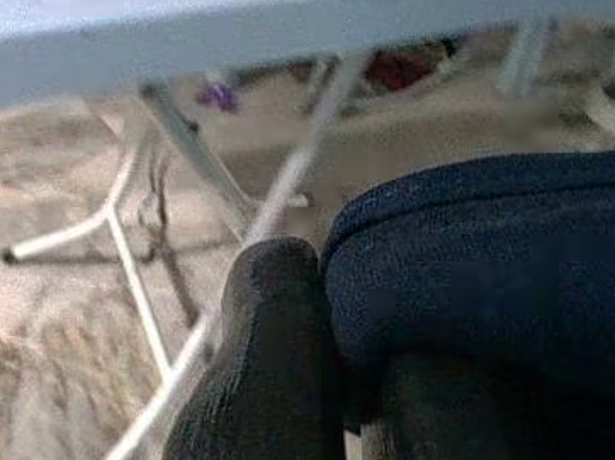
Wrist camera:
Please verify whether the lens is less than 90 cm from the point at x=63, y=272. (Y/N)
N.
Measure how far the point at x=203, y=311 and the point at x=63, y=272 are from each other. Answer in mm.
275 mm.
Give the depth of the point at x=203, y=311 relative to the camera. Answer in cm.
119.7 cm.
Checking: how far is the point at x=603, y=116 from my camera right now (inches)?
40.5 in.
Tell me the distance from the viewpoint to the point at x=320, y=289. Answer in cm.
8.0 cm.
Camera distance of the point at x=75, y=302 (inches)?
46.8 in.
